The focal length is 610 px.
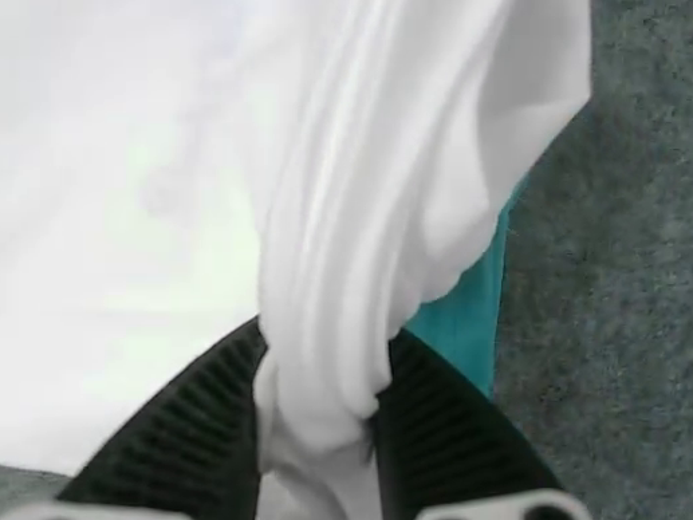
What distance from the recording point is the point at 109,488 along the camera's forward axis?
85 millimetres

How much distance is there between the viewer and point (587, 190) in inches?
8.52

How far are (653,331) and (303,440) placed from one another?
17.0cm

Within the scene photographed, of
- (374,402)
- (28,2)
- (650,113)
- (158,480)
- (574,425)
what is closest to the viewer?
(158,480)

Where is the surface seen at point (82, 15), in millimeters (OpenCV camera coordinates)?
(-81, -75, 188)

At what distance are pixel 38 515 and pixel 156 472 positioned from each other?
0.052ft

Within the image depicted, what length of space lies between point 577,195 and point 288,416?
0.149 metres

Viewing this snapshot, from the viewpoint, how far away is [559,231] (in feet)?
0.719

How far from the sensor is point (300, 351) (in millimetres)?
110

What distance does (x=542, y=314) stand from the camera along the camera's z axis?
8.91 inches

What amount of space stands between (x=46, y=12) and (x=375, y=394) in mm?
162

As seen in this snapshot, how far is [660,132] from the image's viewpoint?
0.213 metres

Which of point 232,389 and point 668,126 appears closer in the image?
point 232,389

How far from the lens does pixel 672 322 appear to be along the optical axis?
0.230 m

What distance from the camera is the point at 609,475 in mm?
243

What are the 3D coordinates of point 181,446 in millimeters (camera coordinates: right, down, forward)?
(-25, 28, 92)

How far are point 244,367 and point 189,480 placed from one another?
2.5cm

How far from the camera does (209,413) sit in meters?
0.099

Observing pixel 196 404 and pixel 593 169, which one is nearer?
pixel 196 404

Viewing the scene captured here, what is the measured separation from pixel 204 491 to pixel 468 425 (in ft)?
0.135

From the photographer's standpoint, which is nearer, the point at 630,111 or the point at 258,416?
the point at 258,416

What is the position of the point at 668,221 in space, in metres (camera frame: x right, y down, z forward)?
(0.117, -0.014, 0.220)

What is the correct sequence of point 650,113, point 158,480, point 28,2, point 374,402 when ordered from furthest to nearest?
point 650,113, point 28,2, point 374,402, point 158,480
